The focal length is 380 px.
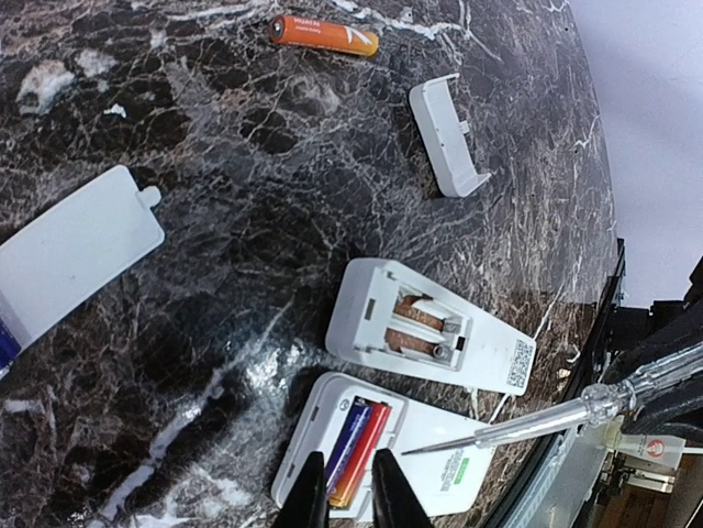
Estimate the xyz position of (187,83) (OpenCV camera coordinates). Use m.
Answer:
(-0.045, -0.053, 0.094)

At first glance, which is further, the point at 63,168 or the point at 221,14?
the point at 221,14

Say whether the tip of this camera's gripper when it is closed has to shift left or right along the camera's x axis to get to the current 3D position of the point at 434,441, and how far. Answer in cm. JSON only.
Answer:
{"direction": "right", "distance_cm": 3.8}

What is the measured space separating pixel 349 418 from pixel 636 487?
5.488 metres

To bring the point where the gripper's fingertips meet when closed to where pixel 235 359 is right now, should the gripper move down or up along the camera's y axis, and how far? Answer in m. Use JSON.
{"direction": "up", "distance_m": 0.026}

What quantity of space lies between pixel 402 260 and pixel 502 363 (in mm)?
80

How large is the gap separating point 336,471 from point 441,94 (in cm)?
16.8

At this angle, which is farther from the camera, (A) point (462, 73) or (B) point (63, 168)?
(A) point (462, 73)

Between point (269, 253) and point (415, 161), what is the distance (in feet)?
0.263

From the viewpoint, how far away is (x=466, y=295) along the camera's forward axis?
0.187 m

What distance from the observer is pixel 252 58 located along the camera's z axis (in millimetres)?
106

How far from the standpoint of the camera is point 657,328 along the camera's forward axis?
0.359 m

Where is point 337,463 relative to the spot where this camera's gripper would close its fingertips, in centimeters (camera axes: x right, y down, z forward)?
(-0.4, 1.4, 2.5)

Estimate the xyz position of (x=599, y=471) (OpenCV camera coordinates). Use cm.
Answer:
(58.2, 46.5, 62.6)

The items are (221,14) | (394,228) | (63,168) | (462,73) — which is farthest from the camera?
(462,73)

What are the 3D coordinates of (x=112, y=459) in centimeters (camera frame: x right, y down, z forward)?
(-6.5, 5.4, 8.3)

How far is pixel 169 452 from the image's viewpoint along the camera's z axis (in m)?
0.094

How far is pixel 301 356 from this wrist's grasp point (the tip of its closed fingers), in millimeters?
42

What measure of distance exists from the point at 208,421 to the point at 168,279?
44mm

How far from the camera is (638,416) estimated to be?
79 mm

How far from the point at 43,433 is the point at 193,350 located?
0.168 feet

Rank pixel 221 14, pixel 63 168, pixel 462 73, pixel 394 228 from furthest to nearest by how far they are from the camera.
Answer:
pixel 462 73 → pixel 394 228 → pixel 221 14 → pixel 63 168

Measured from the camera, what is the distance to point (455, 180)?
160 mm

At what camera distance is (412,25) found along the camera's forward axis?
155mm

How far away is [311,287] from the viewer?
0.125 meters

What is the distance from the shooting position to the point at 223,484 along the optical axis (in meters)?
0.105
